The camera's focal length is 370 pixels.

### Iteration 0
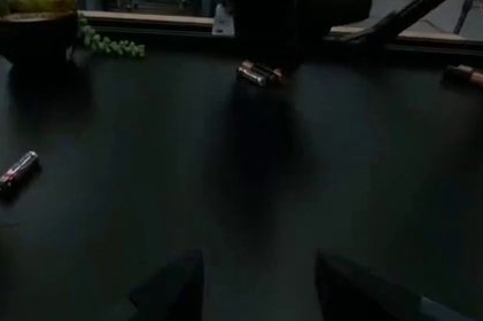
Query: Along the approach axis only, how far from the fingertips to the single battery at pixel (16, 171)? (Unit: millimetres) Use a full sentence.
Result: To be level with the single battery at pixel (16, 171), the gripper must still advance 162 mm.

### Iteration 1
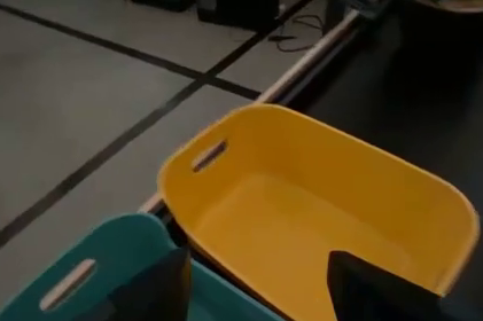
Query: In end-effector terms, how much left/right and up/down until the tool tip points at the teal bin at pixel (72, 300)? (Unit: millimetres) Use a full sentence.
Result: In the plane normal to the approach direction, the tool must move to align with the teal bin at pixel (72, 300) by 91 mm to the left and 62 mm down.
